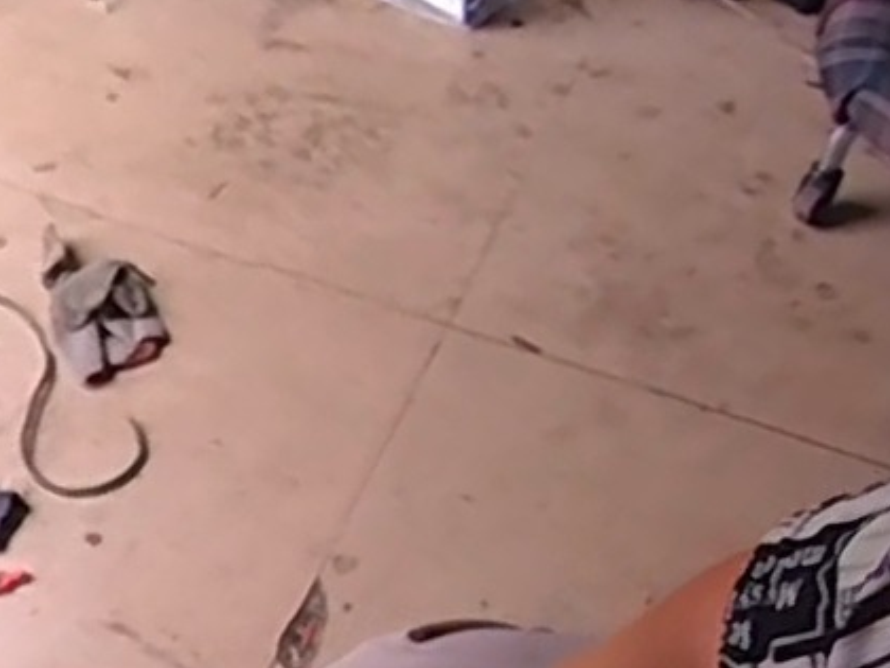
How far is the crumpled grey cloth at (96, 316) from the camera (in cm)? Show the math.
Endpoints: (48, 226), (155, 360)
True span ≈ 14.8 cm
Span in pixels = √((155 - 48)² + (360 - 226)²) = 171 px
Focal length ≈ 1290 px
Depth = focal length · true span / span in pixels = 1290 · 14.8 / 171 = 111.6 cm
